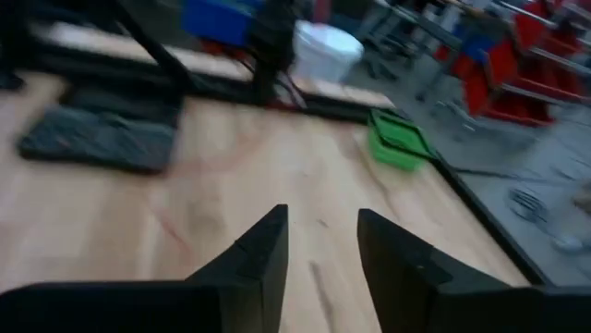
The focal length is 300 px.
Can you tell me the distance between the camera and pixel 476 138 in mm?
3036

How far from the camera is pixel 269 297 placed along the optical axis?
0.067 metres

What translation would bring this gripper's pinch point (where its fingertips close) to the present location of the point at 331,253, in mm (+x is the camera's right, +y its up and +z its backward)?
(31, -87, -258)

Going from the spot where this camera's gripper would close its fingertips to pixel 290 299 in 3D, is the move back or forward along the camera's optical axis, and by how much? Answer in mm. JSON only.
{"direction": "forward", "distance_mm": 197}

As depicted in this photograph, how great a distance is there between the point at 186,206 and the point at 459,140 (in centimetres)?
303.4

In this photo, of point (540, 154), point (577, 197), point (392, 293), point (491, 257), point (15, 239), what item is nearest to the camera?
point (392, 293)

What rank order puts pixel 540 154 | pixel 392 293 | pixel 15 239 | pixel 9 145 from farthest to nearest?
pixel 540 154 > pixel 9 145 > pixel 15 239 > pixel 392 293

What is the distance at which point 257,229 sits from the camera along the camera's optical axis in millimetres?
84

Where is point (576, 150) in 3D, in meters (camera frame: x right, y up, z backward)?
(3.339, 0.212, -3.540)

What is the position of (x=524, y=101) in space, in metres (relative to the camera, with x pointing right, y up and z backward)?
(2.171, 0.635, -2.821)

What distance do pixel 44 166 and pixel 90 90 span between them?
0.535ft

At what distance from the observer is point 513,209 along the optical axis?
220.9 centimetres

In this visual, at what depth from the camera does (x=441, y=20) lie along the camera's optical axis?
132.65 inches

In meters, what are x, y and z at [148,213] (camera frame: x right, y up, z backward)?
(-0.163, -0.049, -0.325)

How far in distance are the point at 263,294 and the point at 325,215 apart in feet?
1.176

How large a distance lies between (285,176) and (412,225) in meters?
0.210

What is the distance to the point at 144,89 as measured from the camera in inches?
18.78

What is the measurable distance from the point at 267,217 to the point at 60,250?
276mm

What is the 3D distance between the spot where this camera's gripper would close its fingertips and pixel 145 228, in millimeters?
266

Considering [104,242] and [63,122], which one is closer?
[104,242]

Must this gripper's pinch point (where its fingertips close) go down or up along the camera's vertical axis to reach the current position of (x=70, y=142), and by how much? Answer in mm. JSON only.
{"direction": "up", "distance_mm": 47}

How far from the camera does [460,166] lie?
244.9 centimetres

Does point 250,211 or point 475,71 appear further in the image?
point 475,71

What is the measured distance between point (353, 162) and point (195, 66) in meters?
0.366

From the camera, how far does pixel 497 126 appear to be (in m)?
2.840

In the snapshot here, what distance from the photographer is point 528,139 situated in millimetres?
3344

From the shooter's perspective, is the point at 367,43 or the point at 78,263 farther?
the point at 367,43
